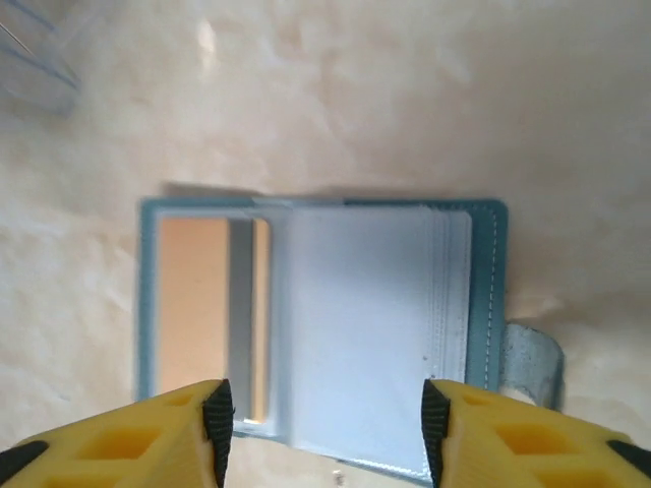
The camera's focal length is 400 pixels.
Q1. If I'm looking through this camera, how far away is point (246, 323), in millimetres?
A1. ~165mm

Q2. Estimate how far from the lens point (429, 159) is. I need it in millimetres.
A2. ~143mm

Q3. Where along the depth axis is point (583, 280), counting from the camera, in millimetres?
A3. ~125mm

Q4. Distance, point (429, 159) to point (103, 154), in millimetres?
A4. ~172mm

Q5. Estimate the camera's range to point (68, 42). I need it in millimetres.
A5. ~220mm

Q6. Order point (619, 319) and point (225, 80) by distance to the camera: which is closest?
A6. point (619, 319)

